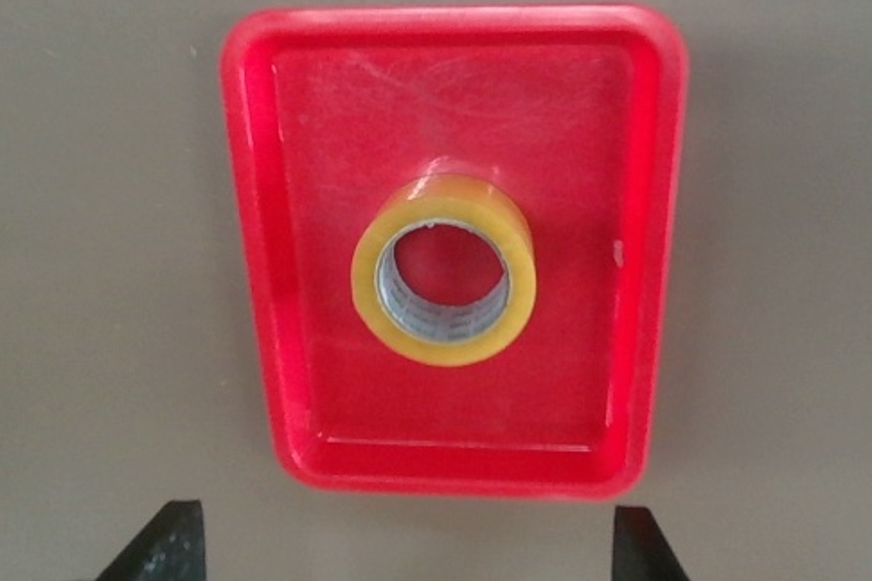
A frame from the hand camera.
Along the approach vector, what's the offset from the TCP to the tape at (430, 333), in centimetres?
28 cm in the pointing direction.

how far left or right do the fingers have to go to be in line with the red tray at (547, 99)
Use centimetres.
I'd say 7 cm to the right.

which way in the cam pic up or down so the jaws face the red tray
Up, in the image.

